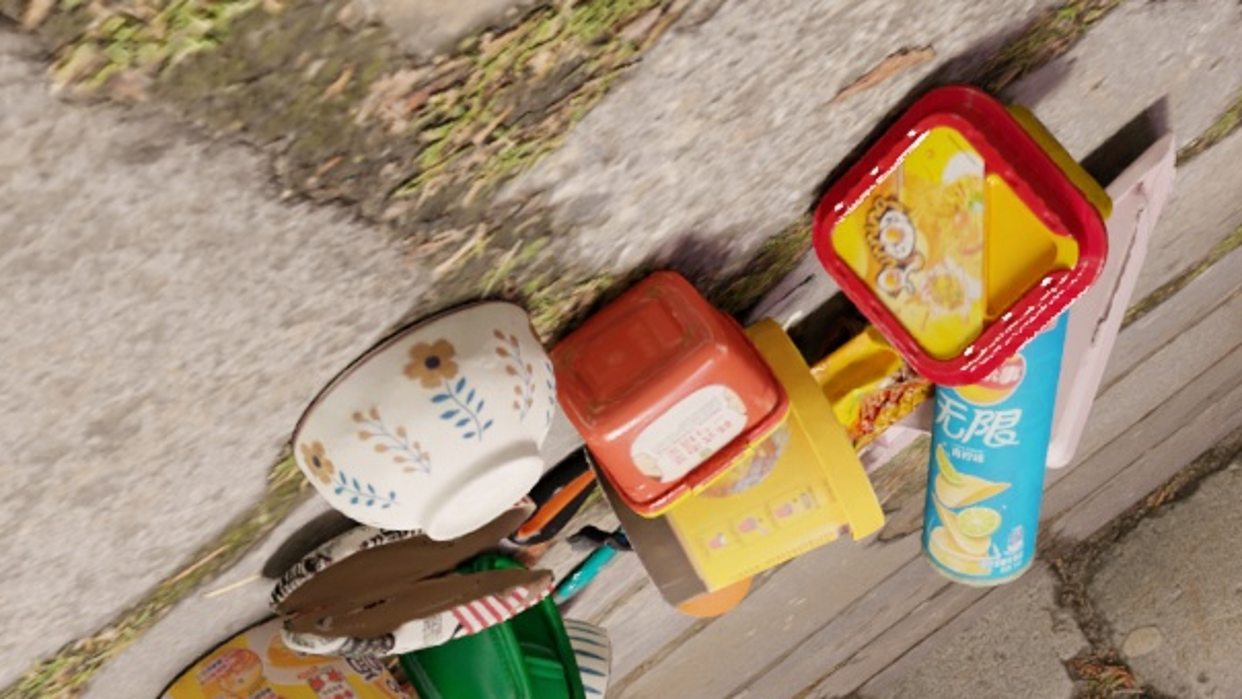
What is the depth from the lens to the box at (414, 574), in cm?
91.5
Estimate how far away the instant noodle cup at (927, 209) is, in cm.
90.2
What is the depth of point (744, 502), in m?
0.873
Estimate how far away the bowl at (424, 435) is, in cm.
77.7
